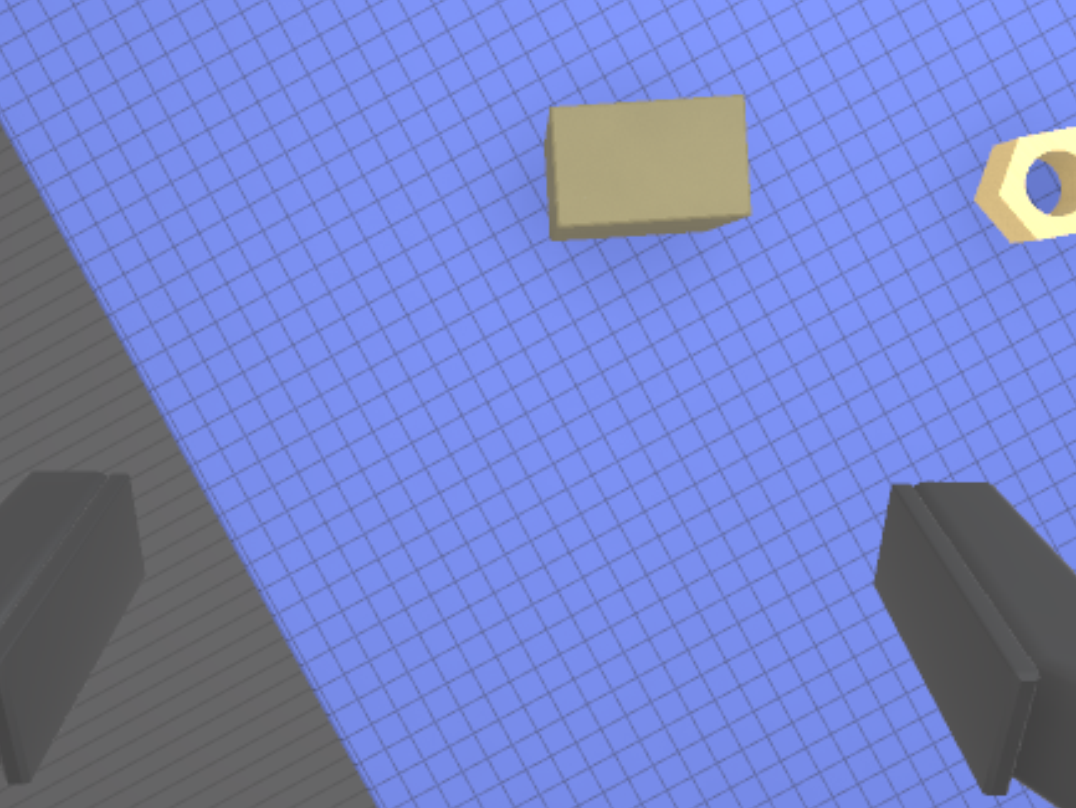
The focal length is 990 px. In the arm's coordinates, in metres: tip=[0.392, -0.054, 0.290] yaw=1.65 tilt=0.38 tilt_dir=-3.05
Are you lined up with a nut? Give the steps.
Nut: at (1074, 177)
Where the gripper would land: (516, 364)
Offset right in the picture ≈ 0.211 m
Offset up in the picture ≈ 0.075 m
Picture right, in the arm's axes = (cos(yaw), sin(yaw)) = (cos(1.65), sin(1.65)) = (-0.079, 0.997)
Picture up, in the arm's axes = (-sin(yaw), cos(yaw)) = (-0.997, -0.079)
Move = offset right × picture right + offset up × picture up = 0.211 × (-0.079, 0.997) + 0.075 × (-0.997, -0.079) = (-0.091, 0.204) m
New position = tip + move = (0.392, -0.054) + (-0.091, 0.204) = (0.301, 0.150) m
Distance to move = √((-0.091)² + 0.204²) = 0.223 m
Lined up (within 0.02 m)? 0.223 ≥ 0.02, so no
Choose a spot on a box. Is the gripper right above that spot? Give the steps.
Box: at (647, 167)
Where the gripper would land: (516, 364)
Offset right in the picture ≈ 0.040 m
Offset up in the picture ≈ 0.067 m
Picture right, in the arm's axes = (cos(yaw), sin(yaw)) = (cos(1.65), sin(1.65)) = (-0.079, 0.997)
Picture up, in the arm's axes = (-sin(yaw), cos(yaw)) = (-0.997, -0.079)
Move = offset right × picture right + offset up × picture up = 0.040 × (-0.079, 0.997) + 0.067 × (-0.997, -0.079) = (-0.070, 0.035) m
New position = tip + move = (0.392, -0.054) + (-0.070, 0.035) = (0.322, -0.019) m
Distance to move = √((-0.070)² + 0.035²) = 0.078 m
Lined up (within 0.02 m)? 0.078 ≥ 0.02, so no
